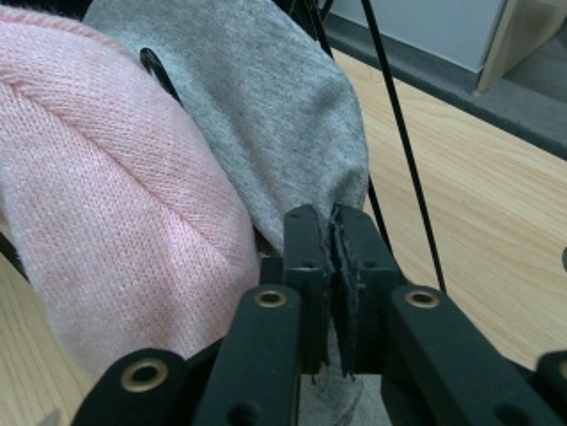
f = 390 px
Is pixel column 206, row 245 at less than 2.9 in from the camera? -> no
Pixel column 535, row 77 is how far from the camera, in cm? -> About 134.8 cm from the camera.
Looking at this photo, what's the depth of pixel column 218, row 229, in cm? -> Maybe 10.3 cm.
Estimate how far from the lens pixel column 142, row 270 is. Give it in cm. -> Its depth is about 9.5 cm.
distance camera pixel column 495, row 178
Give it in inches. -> Close to 12.2 in.
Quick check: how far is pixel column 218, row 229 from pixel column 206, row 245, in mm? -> About 6 mm, straight-line.
